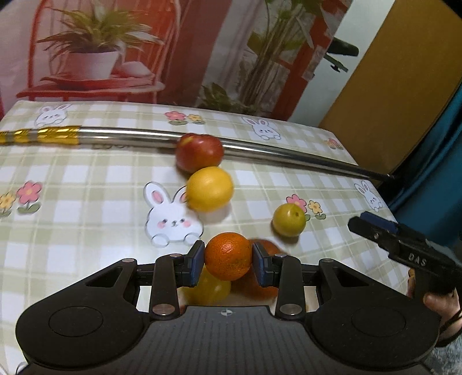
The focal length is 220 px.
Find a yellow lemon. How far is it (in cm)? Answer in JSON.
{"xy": [209, 188], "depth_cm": 25.0}
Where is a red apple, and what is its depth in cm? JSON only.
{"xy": [198, 151], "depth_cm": 27.5}
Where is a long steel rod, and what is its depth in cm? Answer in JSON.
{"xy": [66, 134], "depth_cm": 25.3}
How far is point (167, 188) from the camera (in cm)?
28.5
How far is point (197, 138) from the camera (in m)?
0.280
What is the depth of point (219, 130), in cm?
41.7
